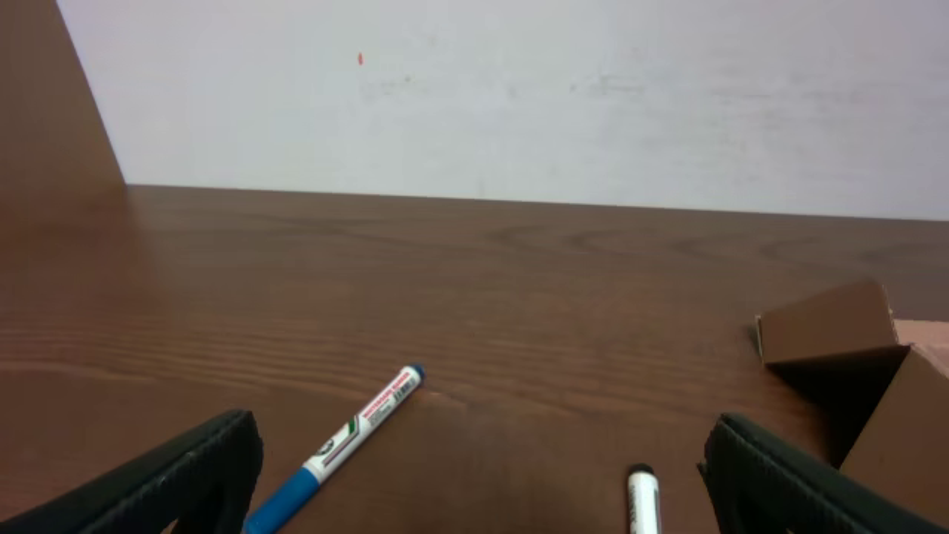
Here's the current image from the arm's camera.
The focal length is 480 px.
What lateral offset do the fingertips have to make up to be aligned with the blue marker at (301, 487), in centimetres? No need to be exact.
Best guess: 10 centimetres left.
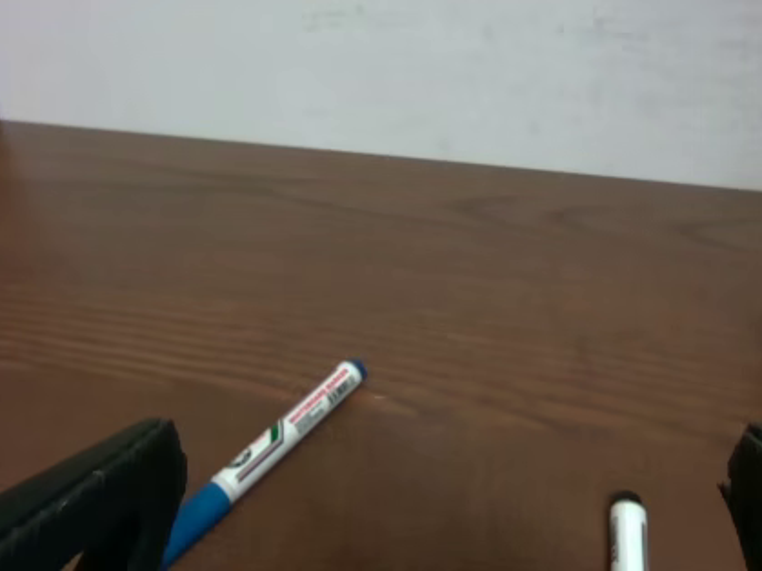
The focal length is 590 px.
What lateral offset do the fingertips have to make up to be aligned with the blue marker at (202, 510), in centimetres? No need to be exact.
Best guess: 11 centimetres left.
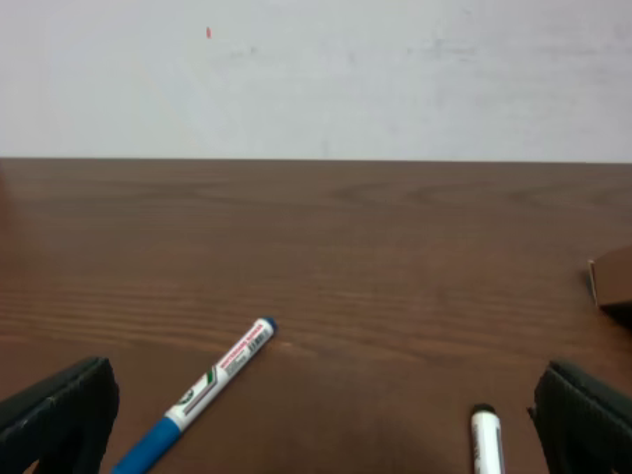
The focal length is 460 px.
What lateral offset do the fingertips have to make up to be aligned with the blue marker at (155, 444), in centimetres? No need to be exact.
Best guess: 9 centimetres left.
